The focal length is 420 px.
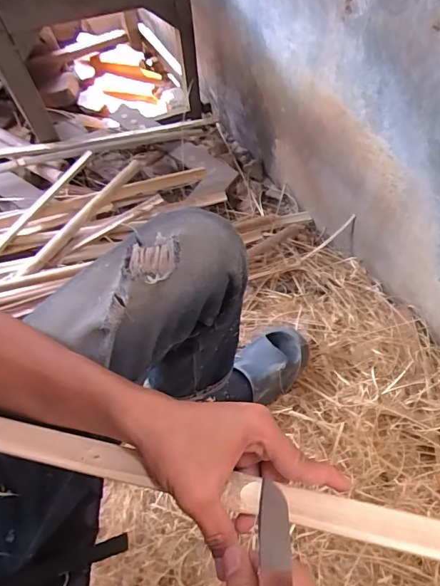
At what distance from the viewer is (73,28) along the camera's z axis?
57.54 inches

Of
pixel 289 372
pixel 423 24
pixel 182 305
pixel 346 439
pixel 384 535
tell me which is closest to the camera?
pixel 384 535

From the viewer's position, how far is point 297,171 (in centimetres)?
102.9

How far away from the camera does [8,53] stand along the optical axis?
1001 millimetres

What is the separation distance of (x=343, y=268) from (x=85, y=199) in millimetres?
636

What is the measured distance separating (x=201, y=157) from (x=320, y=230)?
0.382 metres

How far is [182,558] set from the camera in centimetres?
68.9

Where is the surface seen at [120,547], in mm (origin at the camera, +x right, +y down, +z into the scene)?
(-126, 348, 578)

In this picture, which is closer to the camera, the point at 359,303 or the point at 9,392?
the point at 9,392

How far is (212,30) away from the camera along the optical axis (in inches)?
43.19

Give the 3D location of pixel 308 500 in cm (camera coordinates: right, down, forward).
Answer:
(6.7, 15.3, 28.8)

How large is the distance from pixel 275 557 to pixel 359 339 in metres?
0.660

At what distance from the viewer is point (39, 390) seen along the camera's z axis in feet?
1.212

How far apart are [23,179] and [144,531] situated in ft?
2.967

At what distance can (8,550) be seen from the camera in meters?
0.463

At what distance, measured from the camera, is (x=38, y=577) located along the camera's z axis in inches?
19.04

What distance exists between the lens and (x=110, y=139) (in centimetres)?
119.8

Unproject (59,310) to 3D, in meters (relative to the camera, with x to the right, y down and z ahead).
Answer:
(-0.153, 0.022, 0.459)

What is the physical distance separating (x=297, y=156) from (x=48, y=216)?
1.952 ft

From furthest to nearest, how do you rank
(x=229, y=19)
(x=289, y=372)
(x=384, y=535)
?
(x=229, y=19) > (x=289, y=372) > (x=384, y=535)

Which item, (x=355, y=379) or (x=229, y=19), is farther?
(x=229, y=19)

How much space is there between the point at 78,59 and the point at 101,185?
549mm

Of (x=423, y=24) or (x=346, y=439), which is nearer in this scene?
(x=423, y=24)
